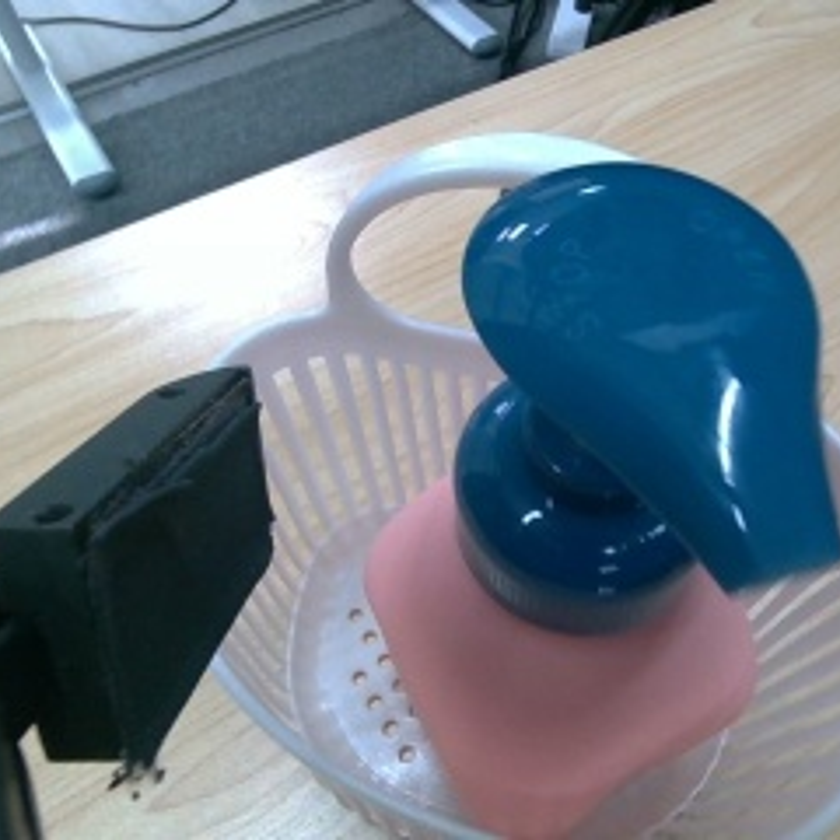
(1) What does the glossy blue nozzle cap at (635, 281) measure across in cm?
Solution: 2.7 centimeters
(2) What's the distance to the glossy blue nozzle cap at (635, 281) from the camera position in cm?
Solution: 6.6 centimeters
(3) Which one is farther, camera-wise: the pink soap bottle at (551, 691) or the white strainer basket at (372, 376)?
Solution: the white strainer basket
